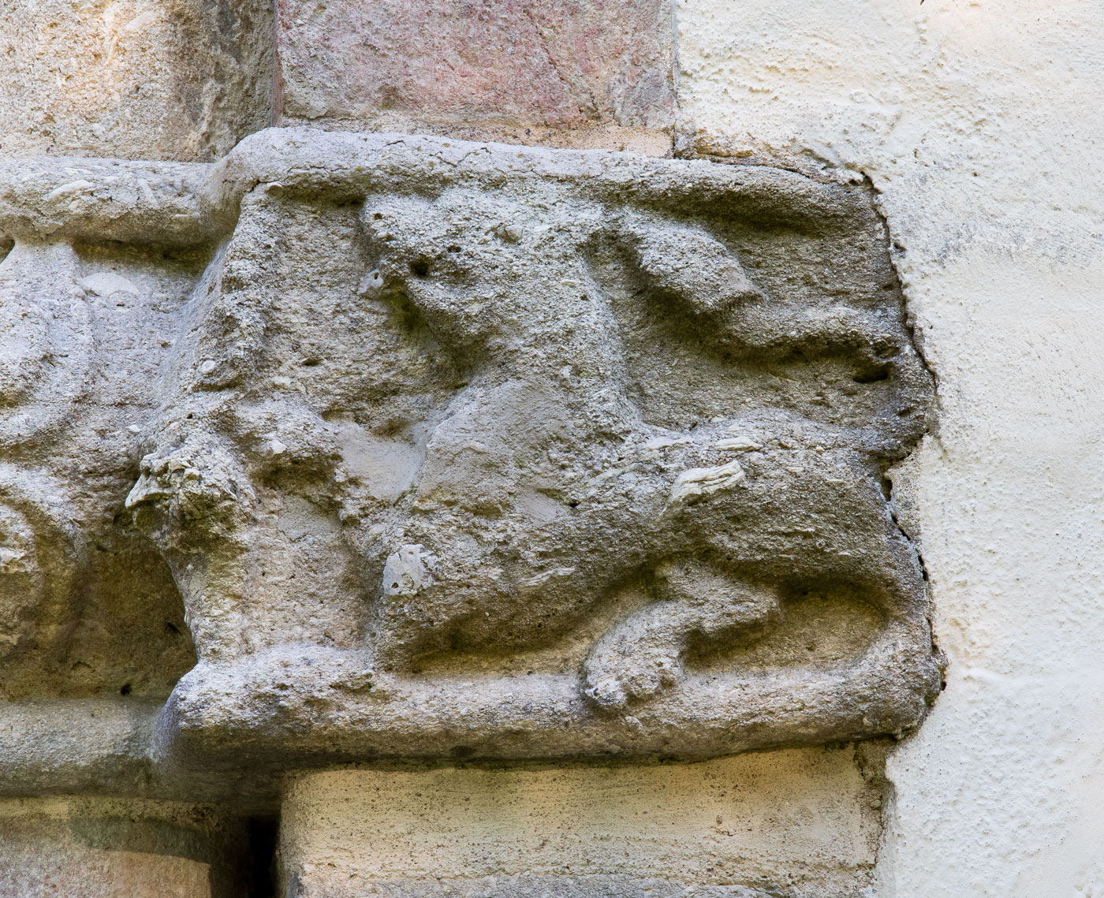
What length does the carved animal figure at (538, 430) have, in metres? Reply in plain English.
Best guess, 0.350 metres.
